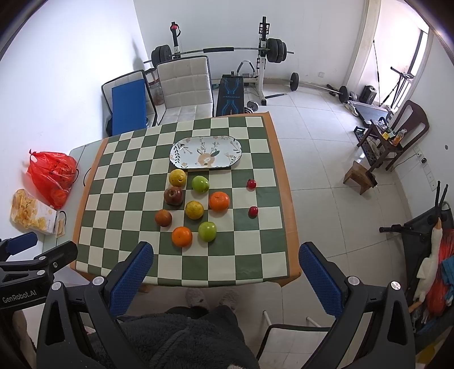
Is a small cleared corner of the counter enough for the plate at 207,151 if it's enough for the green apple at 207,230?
no
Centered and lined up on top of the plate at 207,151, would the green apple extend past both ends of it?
no
